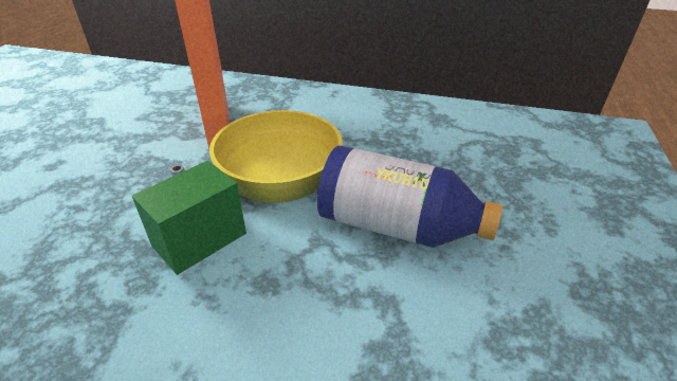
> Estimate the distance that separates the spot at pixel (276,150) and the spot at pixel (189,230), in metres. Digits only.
0.161
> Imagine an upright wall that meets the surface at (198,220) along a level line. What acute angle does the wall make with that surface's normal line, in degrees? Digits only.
90
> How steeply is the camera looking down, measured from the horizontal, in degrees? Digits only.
39
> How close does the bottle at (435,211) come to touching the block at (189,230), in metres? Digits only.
0.064
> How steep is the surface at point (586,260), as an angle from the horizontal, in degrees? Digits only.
0
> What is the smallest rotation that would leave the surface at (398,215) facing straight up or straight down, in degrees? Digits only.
73
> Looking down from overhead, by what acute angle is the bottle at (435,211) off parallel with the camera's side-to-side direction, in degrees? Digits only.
22
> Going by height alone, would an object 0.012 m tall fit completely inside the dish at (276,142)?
yes
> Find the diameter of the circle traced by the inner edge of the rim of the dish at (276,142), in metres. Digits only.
0.125
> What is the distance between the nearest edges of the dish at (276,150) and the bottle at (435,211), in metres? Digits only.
0.010
